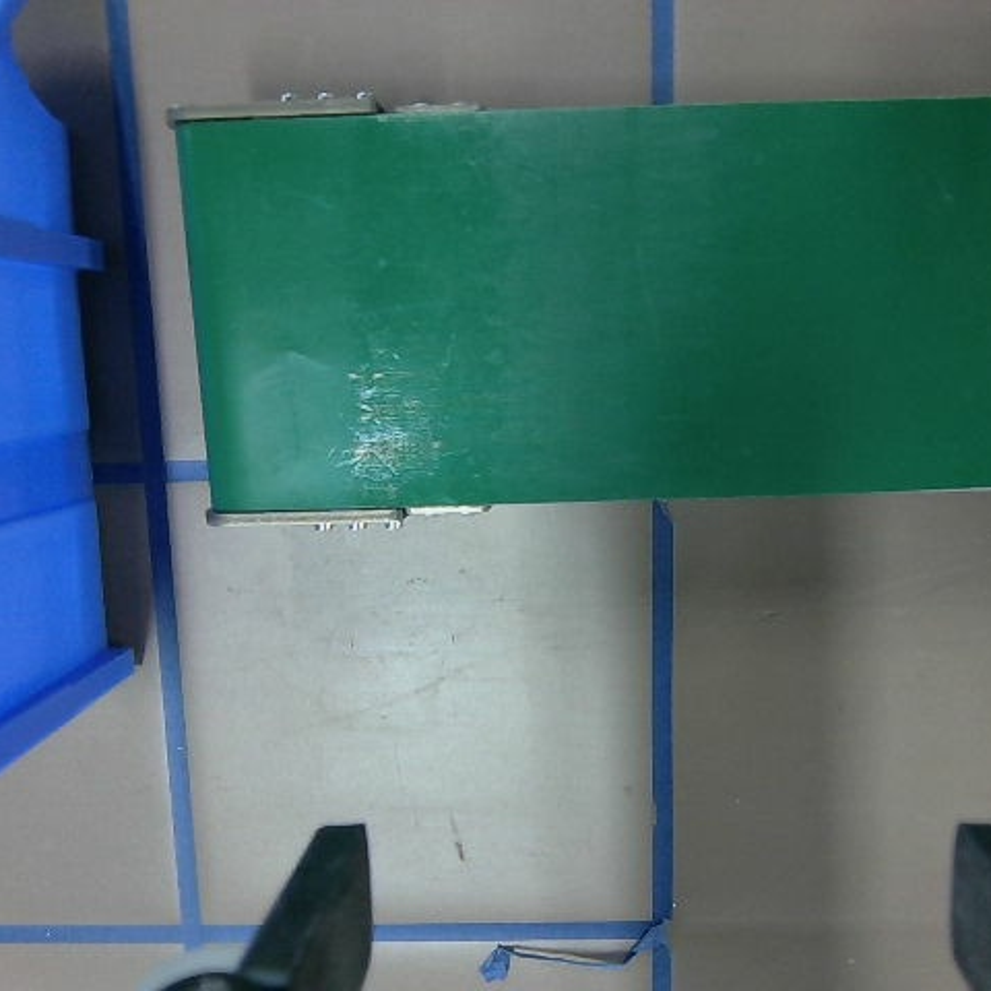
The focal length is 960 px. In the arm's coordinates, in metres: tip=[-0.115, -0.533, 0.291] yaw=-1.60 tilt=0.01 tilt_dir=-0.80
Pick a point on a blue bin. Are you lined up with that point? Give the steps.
Blue bin: at (23, 659)
Spot straight below the gripper: (623, 551)
Gap right in the image ≈ -0.247 m
Gap up in the image ≈ -0.027 m
Image right, in the arm's axes = (cos(yaw), sin(yaw)) = (cos(-1.60), sin(-1.60)) = (-0.029, -1.000)
Image up, in the arm's axes = (-sin(yaw), cos(yaw)) = (1.000, -0.029)
Move = gap right · image right + gap up · image up = -0.247 · (-0.029, -1.000) + (-0.027) · (1.000, -0.029) = (-0.020, 0.248) m
New position = tip + move = (-0.115, -0.533) + (-0.020, 0.248) = (-0.135, -0.285) m
Length of the move = √((-0.020)² + 0.248²) = 0.249 m
Lined up (within 0.02 m)? 0.249 ≥ 0.02, so no
